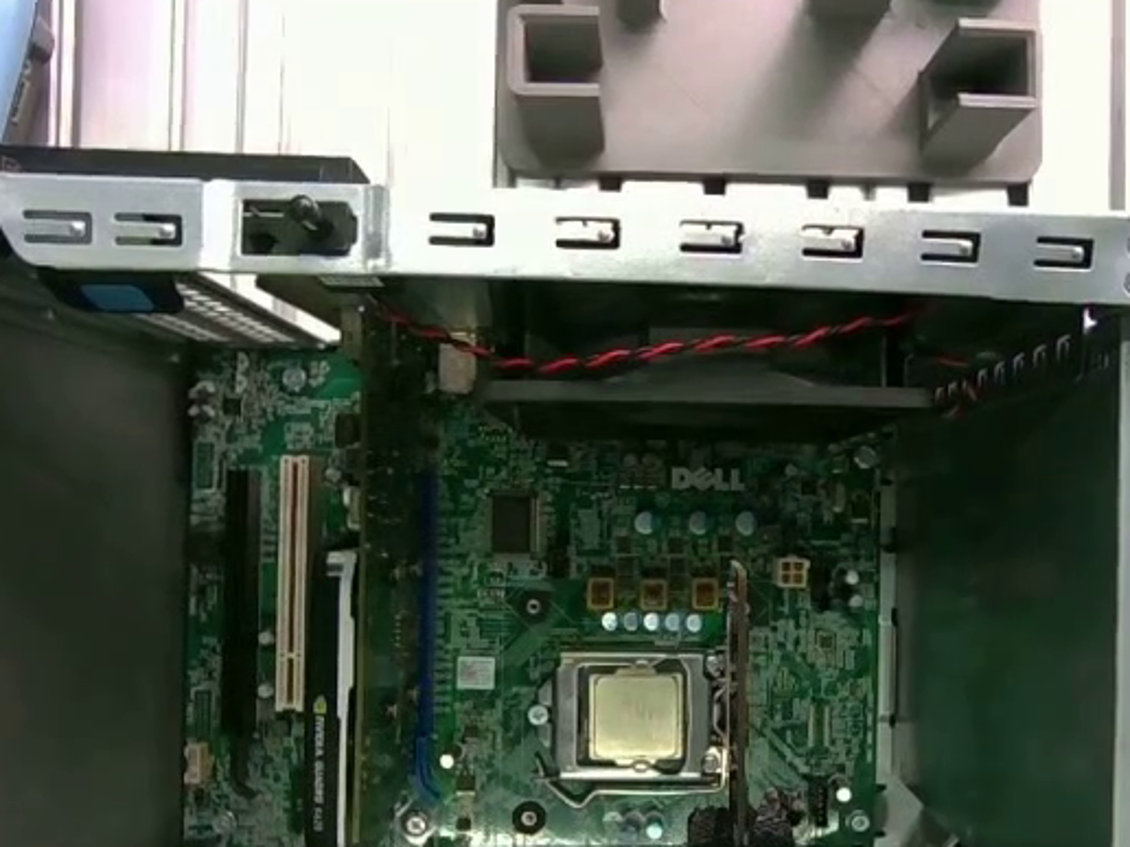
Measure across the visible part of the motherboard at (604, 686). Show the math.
True size ≈ 24.4 cm
Edge pixels: (187, 667), (876, 699)
Size in pixels = sqrt((876 - 187)^2 + (699 - 667)^2) = 690 px
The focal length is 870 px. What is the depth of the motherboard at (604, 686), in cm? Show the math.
Distance = focal length * true size / size in pixels = 870 * 24.4 / 690 = 30.8 cm
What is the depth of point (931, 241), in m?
0.158
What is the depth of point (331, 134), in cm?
31.7
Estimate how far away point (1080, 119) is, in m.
0.334
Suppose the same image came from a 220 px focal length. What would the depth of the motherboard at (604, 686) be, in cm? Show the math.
Distance = focal length * true size / size in pixels = 220 * 24.4 / 690 = 7.8 cm
